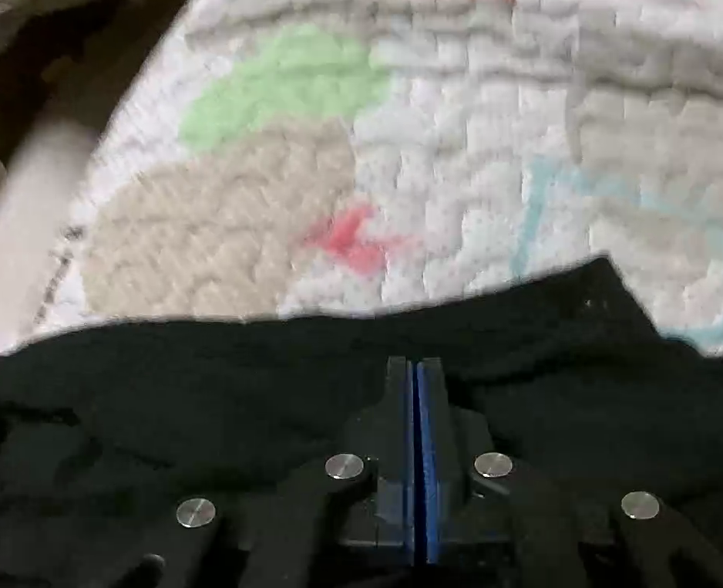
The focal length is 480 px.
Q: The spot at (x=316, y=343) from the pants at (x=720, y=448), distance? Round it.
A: approximately 0.12 meters
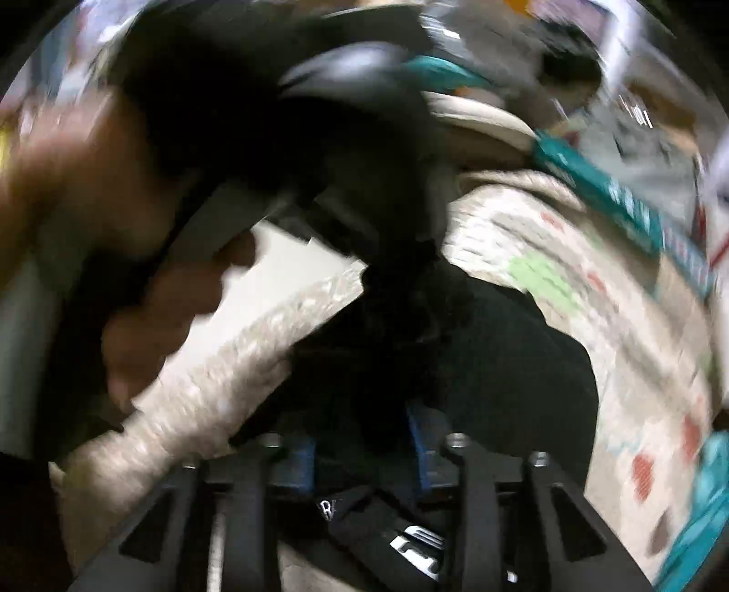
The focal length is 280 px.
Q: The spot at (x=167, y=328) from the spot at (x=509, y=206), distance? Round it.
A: approximately 0.43 meters
